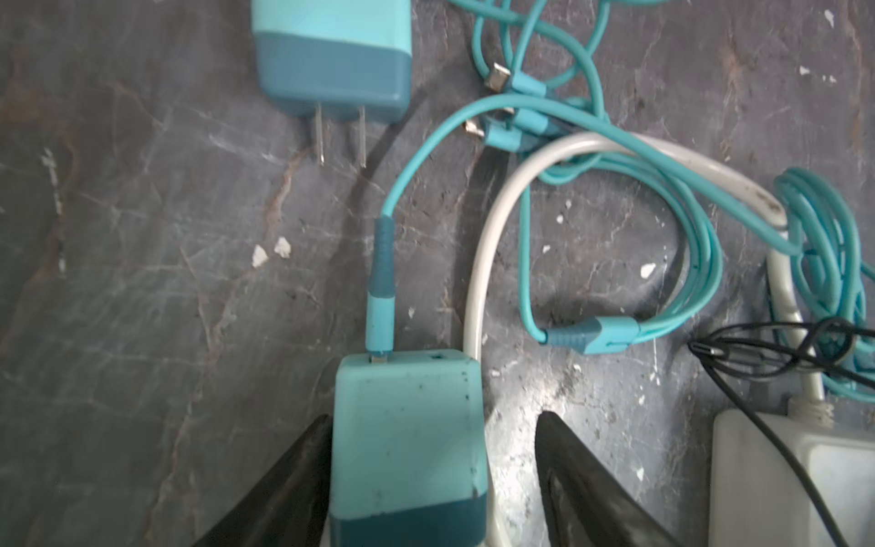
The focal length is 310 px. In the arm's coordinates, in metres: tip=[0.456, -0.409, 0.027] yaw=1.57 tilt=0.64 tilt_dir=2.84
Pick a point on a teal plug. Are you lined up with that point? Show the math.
Teal plug: pixel (407, 426)
Spot straight below the gripper: (435, 435)
Gap right in the image ≈ -0.011 m
Gap up in the image ≈ 0.010 m
Image right, in the arm's axes = (cos(yaw), sin(yaw)) = (cos(1.57), sin(1.57)) = (0.001, 1.000)
Image up, in the arm's axes = (-sin(yaw), cos(yaw)) = (-1.000, 0.001)
Move = gap right * image right + gap up * image up = -0.011 * (0.001, 1.000) + 0.010 * (-1.000, 0.001) = (-0.010, -0.011) m
New position = tip + move = (0.456, -0.409) + (-0.010, -0.011) = (0.446, -0.420) m
Distance to move = sqrt((-0.010)^2 + (-0.011)^2) = 0.015 m
Lined up (within 0.02 m)? 0.015 < 0.02, so yes
